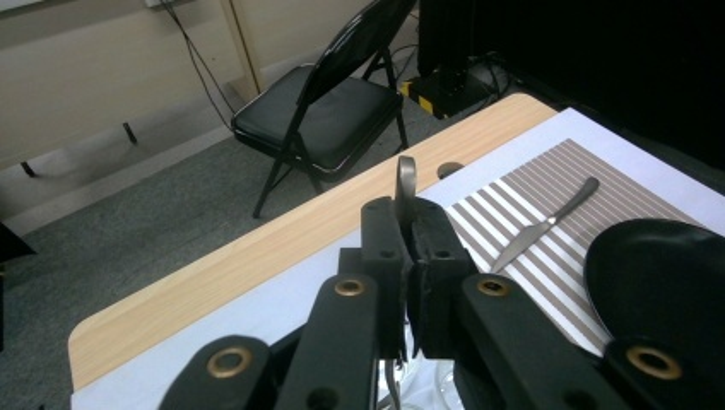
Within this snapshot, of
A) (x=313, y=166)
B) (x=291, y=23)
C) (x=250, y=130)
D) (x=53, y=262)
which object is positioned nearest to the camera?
(x=313, y=166)

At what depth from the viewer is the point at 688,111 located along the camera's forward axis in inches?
48.32

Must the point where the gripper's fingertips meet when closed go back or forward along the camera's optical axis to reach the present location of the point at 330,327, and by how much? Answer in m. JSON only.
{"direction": "back", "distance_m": 0.053}

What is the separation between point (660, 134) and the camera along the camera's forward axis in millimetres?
1334

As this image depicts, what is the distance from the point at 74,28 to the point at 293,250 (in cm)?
111.6

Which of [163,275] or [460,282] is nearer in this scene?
[460,282]

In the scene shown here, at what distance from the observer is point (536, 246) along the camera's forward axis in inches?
18.30

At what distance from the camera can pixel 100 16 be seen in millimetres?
1098

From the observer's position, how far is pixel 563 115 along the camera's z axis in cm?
61.7

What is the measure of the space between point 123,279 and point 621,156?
1.382m

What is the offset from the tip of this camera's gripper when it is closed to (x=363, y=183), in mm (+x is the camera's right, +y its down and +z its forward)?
(-9, -41, 459)

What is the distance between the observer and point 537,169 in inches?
21.45

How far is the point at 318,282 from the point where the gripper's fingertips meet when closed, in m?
0.355

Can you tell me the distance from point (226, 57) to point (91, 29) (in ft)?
1.395

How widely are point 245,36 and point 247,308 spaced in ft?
4.145

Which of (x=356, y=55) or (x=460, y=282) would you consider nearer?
(x=460, y=282)

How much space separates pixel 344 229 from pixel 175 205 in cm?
110.6

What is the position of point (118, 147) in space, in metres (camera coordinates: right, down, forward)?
(-1.068, -0.251, 1.609)

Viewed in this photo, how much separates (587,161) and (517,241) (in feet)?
0.644

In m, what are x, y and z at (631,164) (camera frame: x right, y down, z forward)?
(0.395, -0.059, 0.542)

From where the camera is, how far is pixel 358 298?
6.8 centimetres

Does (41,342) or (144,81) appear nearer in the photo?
(41,342)

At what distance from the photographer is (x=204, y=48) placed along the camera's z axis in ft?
4.394

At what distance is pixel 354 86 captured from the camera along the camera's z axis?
1.115 m

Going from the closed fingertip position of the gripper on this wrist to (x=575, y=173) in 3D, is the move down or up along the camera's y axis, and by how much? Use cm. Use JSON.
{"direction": "up", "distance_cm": 5.4}

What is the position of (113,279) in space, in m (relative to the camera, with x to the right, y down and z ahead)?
(-0.821, 0.244, 1.212)

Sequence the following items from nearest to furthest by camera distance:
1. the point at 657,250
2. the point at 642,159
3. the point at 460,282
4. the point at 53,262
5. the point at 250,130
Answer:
the point at 460,282, the point at 657,250, the point at 642,159, the point at 250,130, the point at 53,262
